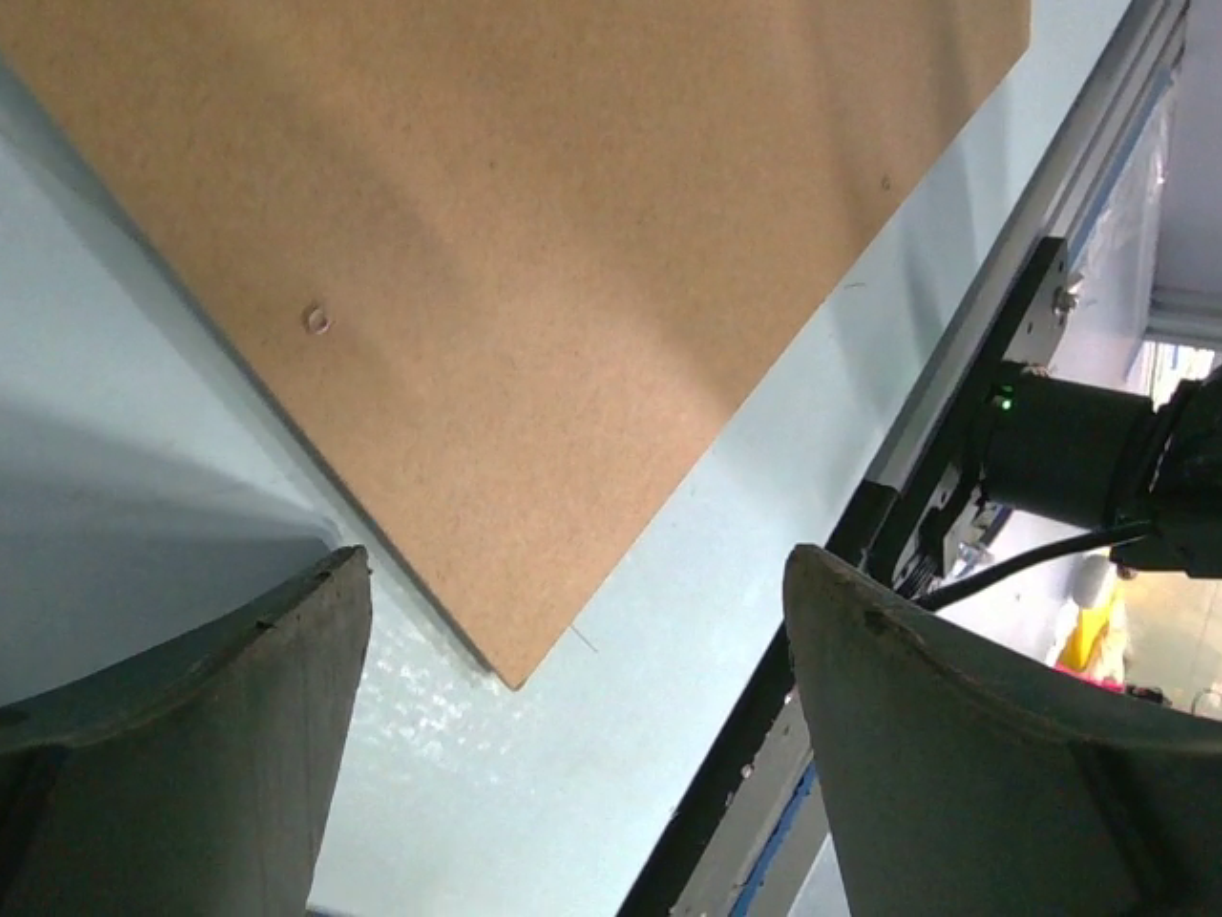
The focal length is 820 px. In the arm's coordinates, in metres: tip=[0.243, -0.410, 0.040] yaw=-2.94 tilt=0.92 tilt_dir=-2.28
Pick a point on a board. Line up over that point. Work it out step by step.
Board: pixel (529, 230)
Going straight down, the gripper lands at: (471, 519)
Offset right in the image: about 0.017 m
Offset up in the image: about 0.056 m
Image right, in the arm's axes = (cos(yaw), sin(yaw)) = (cos(-2.94), sin(-2.94)) = (-0.980, -0.200)
Image up, in the arm's axes = (-sin(yaw), cos(yaw)) = (0.200, -0.980)
Move = offset right * image right + offset up * image up = 0.017 * (-0.980, -0.200) + 0.056 * (0.200, -0.980) = (-0.005, -0.058) m
Goal = tip + move = (0.243, -0.410) + (-0.005, -0.058) = (0.238, -0.468) m
Length of the move = sqrt((-0.005)^2 + (-0.058)^2) = 0.058 m
Lined up before the move (within 0.02 m)? 0.058 >= 0.02, so no
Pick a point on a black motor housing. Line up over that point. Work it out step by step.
Black motor housing: pixel (1102, 449)
Going straight down, the gripper lands at: (471, 519)
Offset right in the image: about 0.284 m
Offset up in the image: about -0.046 m, ignoring height (the point only appears above the landing spot because of the viewpoint)
Image right, in the arm's axes = (cos(yaw), sin(yaw)) = (cos(-2.94), sin(-2.94)) = (-0.980, -0.200)
Image up, in the arm's axes = (-sin(yaw), cos(yaw)) = (0.200, -0.980)
Move = offset right * image right + offset up * image up = 0.284 * (-0.980, -0.200) + (-0.046) * (0.200, -0.980) = (-0.288, -0.012) m
Goal = tip + move = (0.243, -0.410) + (-0.288, -0.012) = (-0.045, -0.422) m
Length of the move = sqrt((-0.288)^2 + (-0.012)^2) = 0.288 m
Lined up before the move (within 0.02 m)? 0.288 >= 0.02, so no
